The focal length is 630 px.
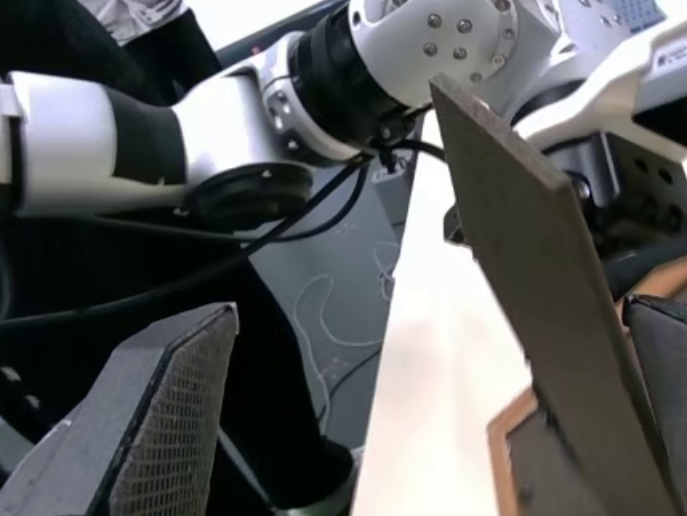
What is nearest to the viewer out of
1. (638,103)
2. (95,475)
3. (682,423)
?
(95,475)

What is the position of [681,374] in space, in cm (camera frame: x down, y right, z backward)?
(1.6, 4.7, -8.5)

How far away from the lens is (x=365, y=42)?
270 millimetres

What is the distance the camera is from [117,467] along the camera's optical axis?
6.2 cm

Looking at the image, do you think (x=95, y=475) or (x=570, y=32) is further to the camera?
(x=570, y=32)

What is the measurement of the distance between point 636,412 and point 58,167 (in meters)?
0.262

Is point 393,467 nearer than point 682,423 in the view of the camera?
No

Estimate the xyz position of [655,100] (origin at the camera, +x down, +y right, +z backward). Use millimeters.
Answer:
(-46, 91, -180)

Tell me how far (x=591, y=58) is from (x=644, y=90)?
70 millimetres

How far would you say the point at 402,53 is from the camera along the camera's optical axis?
26.6cm

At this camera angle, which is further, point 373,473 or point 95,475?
point 373,473

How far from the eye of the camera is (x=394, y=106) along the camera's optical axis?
0.960ft

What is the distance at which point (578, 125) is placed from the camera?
0.212m

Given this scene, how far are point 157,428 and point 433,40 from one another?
8.89 inches

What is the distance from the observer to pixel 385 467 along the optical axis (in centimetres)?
34.8

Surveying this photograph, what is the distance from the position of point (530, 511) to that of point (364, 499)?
115 mm

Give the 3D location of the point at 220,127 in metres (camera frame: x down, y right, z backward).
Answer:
(-0.065, -0.061, -0.320)

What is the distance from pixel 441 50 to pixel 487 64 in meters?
0.020

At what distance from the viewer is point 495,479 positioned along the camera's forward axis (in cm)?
26.9

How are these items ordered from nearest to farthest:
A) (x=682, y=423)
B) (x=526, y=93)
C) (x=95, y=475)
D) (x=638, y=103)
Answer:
(x=95, y=475) < (x=682, y=423) < (x=638, y=103) < (x=526, y=93)

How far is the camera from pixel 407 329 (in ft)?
1.450

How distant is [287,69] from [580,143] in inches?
5.88

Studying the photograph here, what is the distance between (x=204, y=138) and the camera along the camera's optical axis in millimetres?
323
